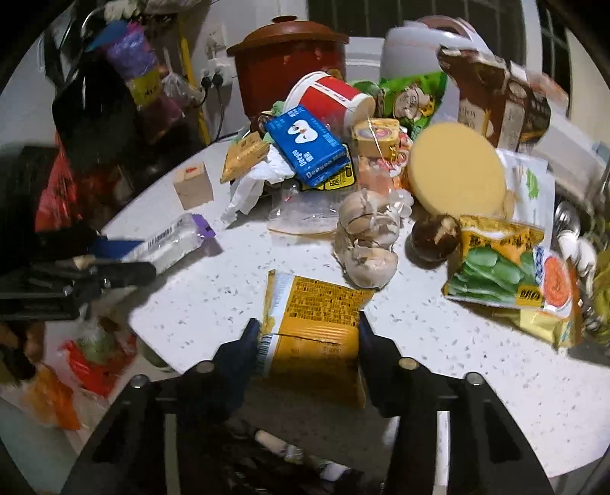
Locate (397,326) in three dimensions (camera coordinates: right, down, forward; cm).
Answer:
(5.2, 3.6, 12.4)

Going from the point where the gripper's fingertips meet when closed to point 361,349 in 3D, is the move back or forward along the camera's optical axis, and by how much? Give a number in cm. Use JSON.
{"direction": "back", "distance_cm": 3.3}

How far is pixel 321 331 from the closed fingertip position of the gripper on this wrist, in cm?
2.4

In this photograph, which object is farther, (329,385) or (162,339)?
(162,339)

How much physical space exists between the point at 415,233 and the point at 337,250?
5.5cm

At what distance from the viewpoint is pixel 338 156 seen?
0.553 feet

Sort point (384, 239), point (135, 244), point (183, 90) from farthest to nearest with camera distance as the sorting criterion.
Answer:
point (183, 90), point (135, 244), point (384, 239)

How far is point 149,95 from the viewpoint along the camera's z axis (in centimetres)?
34.0

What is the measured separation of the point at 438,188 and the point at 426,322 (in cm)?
10.0

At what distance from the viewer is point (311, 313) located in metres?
0.112

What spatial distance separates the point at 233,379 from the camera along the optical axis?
7.2 centimetres

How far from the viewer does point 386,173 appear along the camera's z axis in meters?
0.180

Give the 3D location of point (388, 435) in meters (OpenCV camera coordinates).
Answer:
(0.039, 0.083, 0.085)

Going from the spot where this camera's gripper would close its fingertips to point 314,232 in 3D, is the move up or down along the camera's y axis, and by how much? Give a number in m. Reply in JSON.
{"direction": "up", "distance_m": 0.060}

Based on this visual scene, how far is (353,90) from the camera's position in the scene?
0.185 metres

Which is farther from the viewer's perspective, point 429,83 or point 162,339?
point 429,83

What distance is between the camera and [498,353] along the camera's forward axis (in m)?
0.100

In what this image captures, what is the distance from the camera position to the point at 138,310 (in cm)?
14.4

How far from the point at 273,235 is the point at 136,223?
0.185 m

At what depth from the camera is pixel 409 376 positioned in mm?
69

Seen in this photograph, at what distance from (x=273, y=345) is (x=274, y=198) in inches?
5.43

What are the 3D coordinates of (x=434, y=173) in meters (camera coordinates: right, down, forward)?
(0.098, -0.069, 0.150)

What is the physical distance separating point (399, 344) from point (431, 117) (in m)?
0.238

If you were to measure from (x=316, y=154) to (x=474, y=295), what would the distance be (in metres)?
0.150

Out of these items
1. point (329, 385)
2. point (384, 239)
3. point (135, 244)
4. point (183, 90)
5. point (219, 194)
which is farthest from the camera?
point (183, 90)

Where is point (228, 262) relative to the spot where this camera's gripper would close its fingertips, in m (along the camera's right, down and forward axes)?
(-0.059, -0.038, 0.038)

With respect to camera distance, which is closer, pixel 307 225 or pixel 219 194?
pixel 307 225
